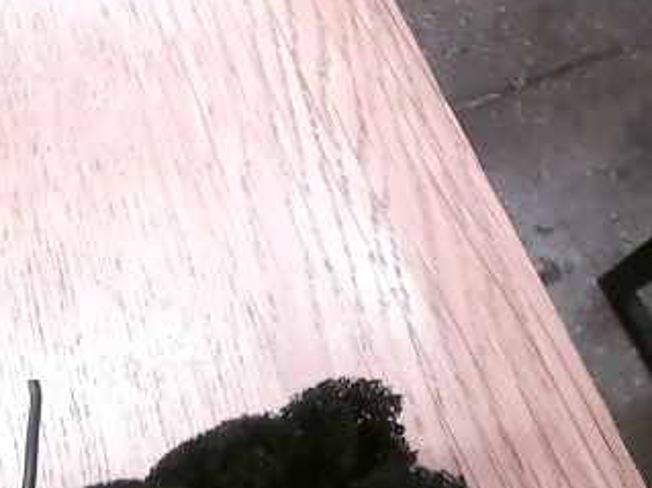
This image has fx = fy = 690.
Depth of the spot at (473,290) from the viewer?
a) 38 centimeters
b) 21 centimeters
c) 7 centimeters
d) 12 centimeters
d
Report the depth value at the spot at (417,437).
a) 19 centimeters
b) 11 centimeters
b
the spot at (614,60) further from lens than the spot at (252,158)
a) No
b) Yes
b
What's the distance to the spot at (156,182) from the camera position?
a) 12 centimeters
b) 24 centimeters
a
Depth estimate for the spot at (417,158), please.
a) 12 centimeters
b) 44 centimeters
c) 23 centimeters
a
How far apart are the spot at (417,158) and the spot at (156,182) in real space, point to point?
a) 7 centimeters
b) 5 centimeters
b
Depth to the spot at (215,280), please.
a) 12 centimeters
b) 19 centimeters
a
